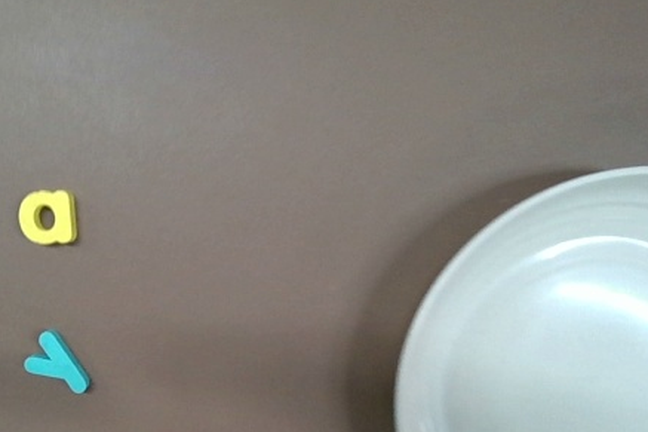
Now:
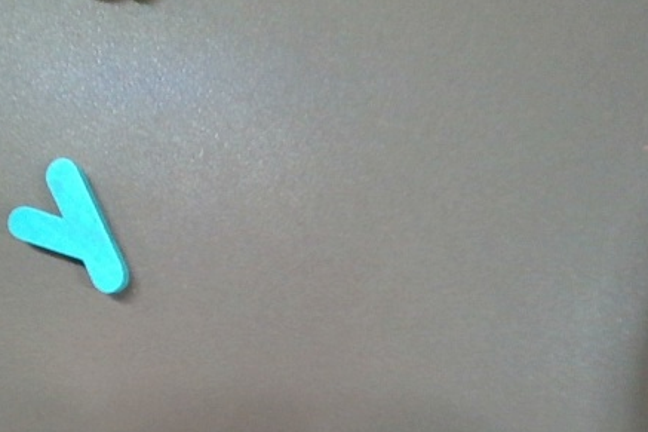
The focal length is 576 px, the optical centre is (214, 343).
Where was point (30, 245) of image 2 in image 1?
[36, 375]
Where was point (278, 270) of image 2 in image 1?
[162, 369]
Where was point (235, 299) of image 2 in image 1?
[144, 386]
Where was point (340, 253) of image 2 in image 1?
[191, 357]
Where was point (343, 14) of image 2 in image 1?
[172, 240]
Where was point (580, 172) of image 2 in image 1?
[302, 302]
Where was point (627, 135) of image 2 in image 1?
[321, 282]
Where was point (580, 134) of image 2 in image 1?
[299, 284]
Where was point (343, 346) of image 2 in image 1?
[201, 401]
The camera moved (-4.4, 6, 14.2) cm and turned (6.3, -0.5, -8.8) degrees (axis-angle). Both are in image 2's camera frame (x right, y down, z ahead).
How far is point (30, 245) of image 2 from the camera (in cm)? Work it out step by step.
Same point in image 1: (36, 375)
Lens distortion: small
With the camera's turn undone = (36, 375) rotated by (-6.3, 0.5, 8.8) degrees = (32, 411)
Shift in y = 411 − 245 = 166 px
Pixels from centre = 411 − 343 = 68 px
Depth = (focal length × move down − pixels from centre × move ahead) ÷ shift = (576 × 6 − 68 × 14.2) ÷ 166 = (3456 − 965.6) ÷ 166 = 2490.4 ÷ 166 = 15.0 cm
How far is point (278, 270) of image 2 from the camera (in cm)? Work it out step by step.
Same point in image 1: (162, 369)
Lens distortion: small
With the camera's turn undone = (162, 369) rotated by (-6.3, 0.5, 8.8) degrees = (158, 425)
Shift in y = 425 − 270 = 155 px
Pixels from centre = 425 − 343 = 82 px
Depth = (focal length × move down − pixels from centre × move ahead) ÷ shift = (576 × 6 − 82 × 14.2) ÷ 155 = (3456 − 1164.4) ÷ 155 = 2291.6 ÷ 155 = 14.8 cm
